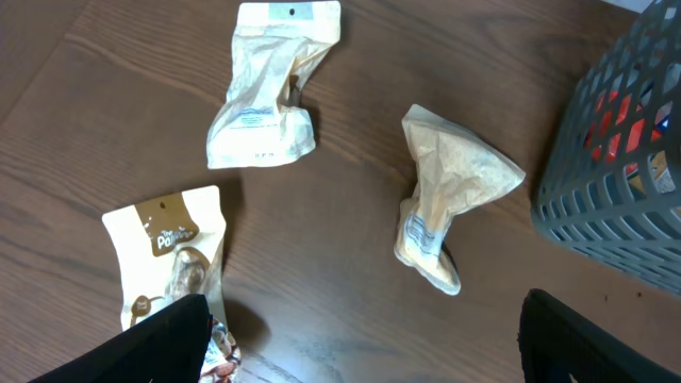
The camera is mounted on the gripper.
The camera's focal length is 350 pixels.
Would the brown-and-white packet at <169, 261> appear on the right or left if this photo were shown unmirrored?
left
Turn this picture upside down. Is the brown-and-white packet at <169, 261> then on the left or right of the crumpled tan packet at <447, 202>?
right
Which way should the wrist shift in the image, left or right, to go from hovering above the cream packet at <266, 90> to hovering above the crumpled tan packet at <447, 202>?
right
